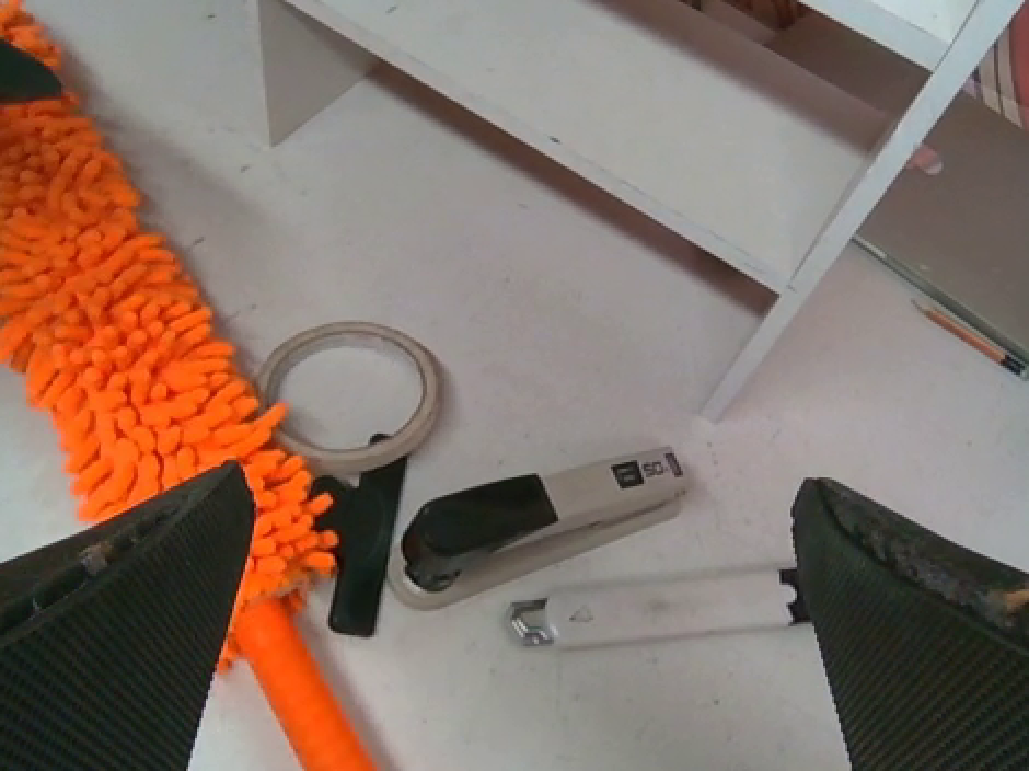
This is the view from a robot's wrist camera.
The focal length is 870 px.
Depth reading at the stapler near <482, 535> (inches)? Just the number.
14.6
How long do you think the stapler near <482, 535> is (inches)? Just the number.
5.9
